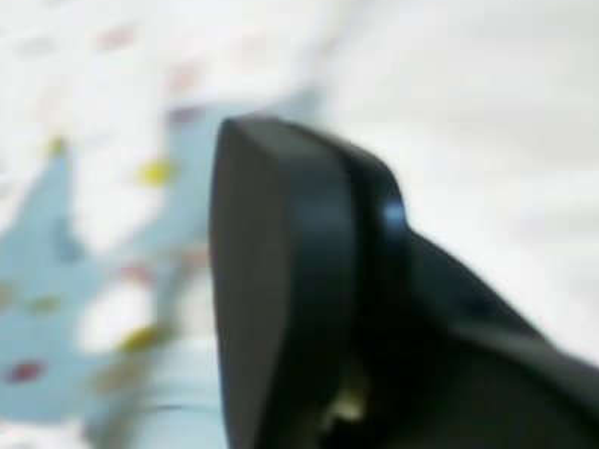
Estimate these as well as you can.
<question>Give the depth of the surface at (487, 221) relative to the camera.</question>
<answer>21.6 centimeters</answer>
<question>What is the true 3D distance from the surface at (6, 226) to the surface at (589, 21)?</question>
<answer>16.1 centimeters</answer>
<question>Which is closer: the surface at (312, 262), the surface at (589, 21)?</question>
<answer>the surface at (312, 262)</answer>
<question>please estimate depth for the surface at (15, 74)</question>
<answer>24.2 centimeters</answer>
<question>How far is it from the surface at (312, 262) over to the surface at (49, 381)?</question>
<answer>17.3 centimeters</answer>
